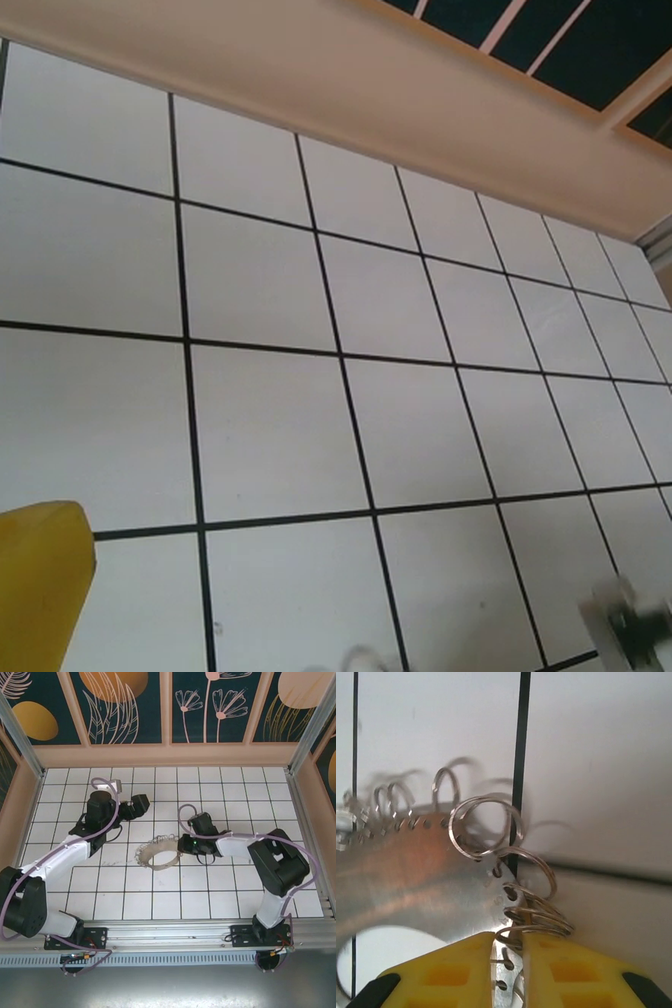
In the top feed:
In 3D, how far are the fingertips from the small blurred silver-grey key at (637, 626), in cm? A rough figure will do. roughly 21 cm
